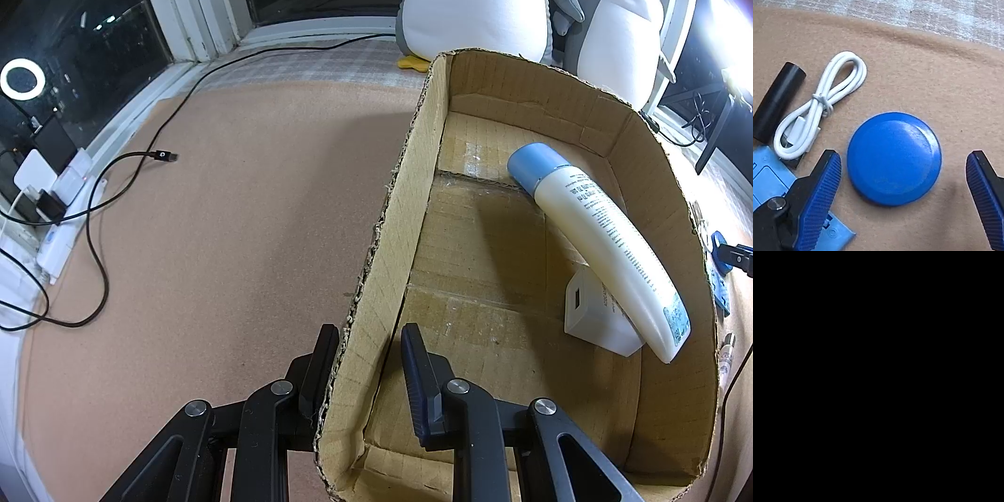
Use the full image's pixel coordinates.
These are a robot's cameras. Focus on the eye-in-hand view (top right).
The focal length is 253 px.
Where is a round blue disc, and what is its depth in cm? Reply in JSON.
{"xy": [894, 157], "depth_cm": 12.4}
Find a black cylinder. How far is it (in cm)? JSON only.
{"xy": [778, 101], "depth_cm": 13.7}
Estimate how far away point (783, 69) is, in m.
0.144
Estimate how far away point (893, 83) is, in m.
0.157
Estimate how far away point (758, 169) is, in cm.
12.0
